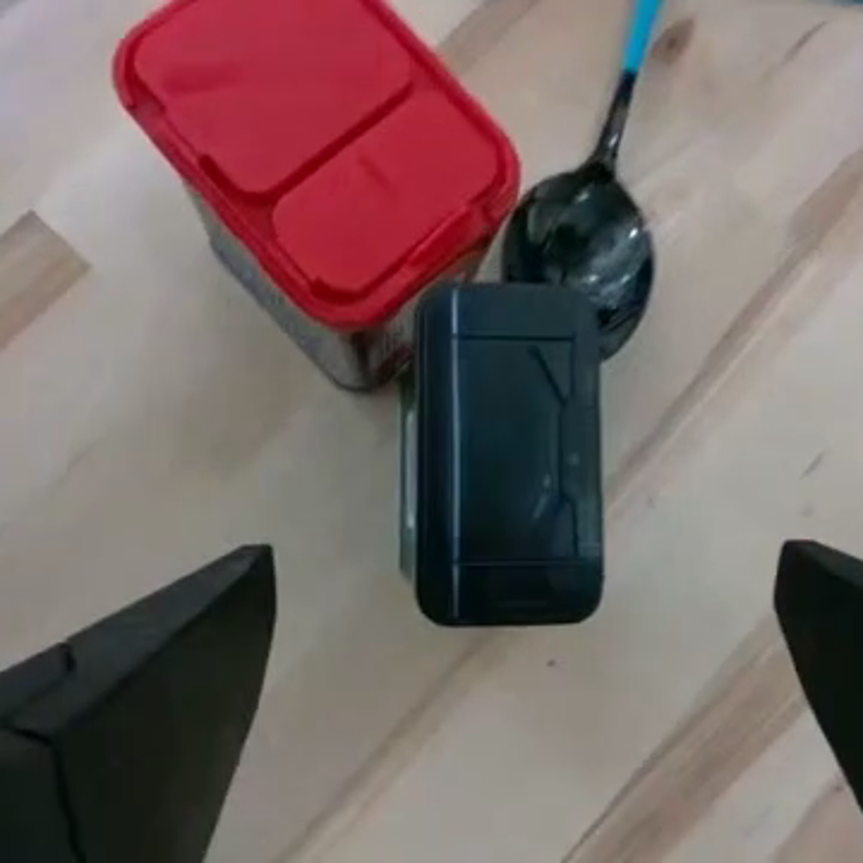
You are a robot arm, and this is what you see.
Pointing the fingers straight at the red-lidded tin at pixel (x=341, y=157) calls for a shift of 3 cm left and 6 cm up.
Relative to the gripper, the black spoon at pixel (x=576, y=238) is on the right.
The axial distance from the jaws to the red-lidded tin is 4 cm.
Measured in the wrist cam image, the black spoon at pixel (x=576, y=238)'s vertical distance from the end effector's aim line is 4 cm up.
